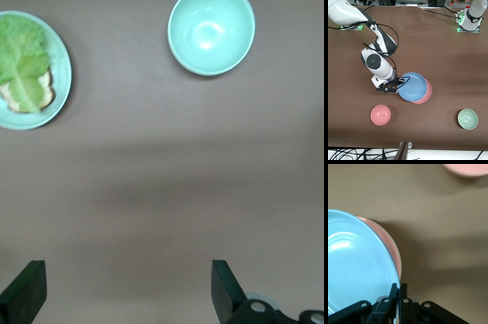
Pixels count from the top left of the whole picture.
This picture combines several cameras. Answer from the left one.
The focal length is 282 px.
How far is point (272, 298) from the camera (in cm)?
59.2
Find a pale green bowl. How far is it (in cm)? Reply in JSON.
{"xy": [211, 28], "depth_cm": 46.9}
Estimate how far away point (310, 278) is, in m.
0.579
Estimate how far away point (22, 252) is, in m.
0.598
